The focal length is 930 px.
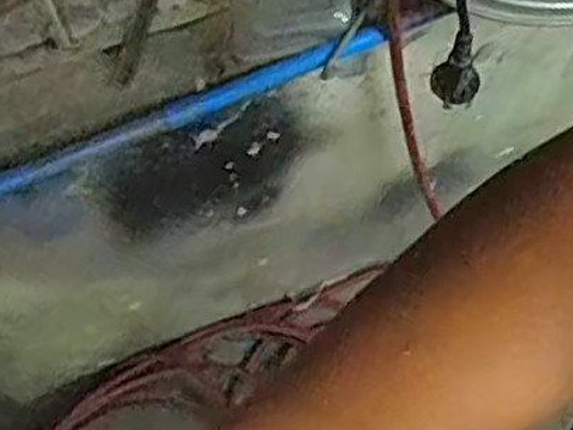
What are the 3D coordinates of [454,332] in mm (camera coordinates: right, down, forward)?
(56, 39, 310)

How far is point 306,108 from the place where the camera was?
0.99 m

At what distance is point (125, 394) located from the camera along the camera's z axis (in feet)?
4.87

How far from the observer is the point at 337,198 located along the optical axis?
4.170 feet

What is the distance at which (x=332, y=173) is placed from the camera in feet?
4.02

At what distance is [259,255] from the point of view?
4.396ft

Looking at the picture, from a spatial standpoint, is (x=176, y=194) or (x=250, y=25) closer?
(x=250, y=25)

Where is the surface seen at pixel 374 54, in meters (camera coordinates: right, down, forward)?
(0.088, -0.162, 0.922)

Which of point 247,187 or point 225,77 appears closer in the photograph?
point 225,77

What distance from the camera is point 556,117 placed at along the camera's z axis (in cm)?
125.0

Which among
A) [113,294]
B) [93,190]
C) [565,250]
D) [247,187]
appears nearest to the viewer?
[565,250]

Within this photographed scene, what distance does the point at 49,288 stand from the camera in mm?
1185

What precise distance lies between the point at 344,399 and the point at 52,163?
25.07 inches

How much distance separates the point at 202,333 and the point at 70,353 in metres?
0.20

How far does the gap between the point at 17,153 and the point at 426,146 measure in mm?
589

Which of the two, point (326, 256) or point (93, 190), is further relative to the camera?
point (326, 256)

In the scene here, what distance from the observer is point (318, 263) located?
1.46 m

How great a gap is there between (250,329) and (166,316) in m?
0.16

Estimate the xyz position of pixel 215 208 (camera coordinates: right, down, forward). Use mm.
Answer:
(-87, -8, 1136)

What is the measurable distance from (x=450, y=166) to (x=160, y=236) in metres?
0.43

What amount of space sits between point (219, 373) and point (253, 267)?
0.21m

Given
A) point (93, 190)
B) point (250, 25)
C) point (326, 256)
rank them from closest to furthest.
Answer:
point (250, 25) < point (93, 190) < point (326, 256)

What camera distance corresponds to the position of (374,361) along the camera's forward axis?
0.967ft
